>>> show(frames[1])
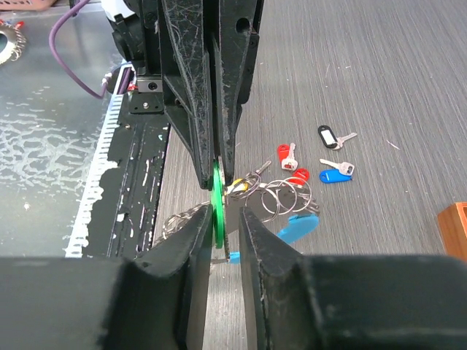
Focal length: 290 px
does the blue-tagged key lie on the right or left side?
right
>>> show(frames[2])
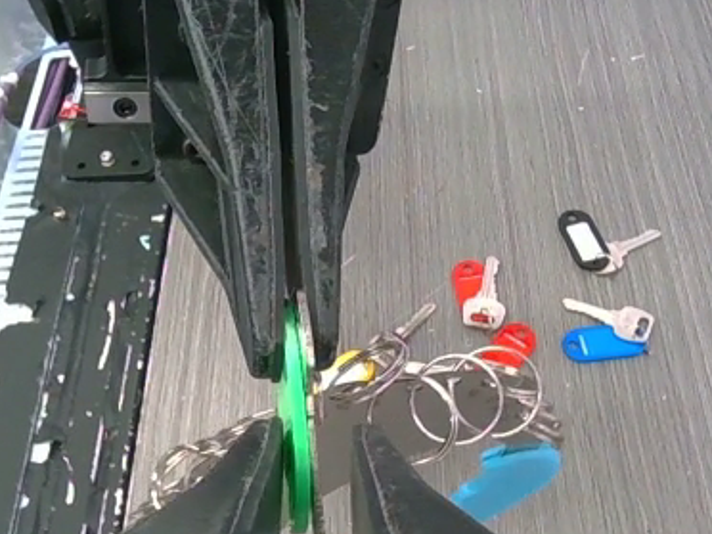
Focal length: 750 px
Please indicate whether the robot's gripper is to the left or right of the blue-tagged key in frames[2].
left
